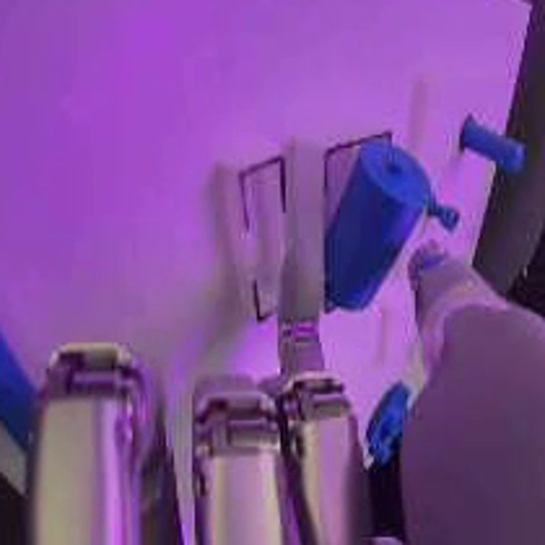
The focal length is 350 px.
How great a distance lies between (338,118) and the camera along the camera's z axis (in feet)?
0.494

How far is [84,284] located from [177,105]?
0.054 metres

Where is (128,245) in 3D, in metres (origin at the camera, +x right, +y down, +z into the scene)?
(-0.049, -0.008, 0.116)

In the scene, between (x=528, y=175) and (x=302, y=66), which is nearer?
(x=302, y=66)

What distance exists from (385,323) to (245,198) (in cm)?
15.9

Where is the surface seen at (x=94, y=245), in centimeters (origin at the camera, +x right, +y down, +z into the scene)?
(-5.8, -0.8, 10.9)

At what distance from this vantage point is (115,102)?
0.099 meters

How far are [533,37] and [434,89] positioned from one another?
0.567 ft

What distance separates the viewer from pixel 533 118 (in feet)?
0.997

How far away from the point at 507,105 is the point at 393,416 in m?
0.256

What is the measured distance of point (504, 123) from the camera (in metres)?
0.254

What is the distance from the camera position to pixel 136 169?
110 mm

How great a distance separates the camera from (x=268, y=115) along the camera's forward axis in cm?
13.1

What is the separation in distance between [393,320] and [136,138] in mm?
207

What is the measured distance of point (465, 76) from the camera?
19.3cm

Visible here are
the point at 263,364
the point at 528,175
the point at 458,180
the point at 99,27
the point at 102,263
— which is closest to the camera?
the point at 99,27

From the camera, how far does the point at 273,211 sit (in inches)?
5.39

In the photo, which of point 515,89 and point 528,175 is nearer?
point 515,89

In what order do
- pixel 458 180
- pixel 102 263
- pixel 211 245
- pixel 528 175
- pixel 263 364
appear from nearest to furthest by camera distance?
pixel 102 263 < pixel 211 245 < pixel 263 364 < pixel 458 180 < pixel 528 175

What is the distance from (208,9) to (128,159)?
4.4cm

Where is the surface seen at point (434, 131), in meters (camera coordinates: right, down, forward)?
(0.094, -0.072, 0.191)

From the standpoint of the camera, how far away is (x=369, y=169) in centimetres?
12.9

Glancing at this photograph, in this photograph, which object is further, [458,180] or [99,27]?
[458,180]
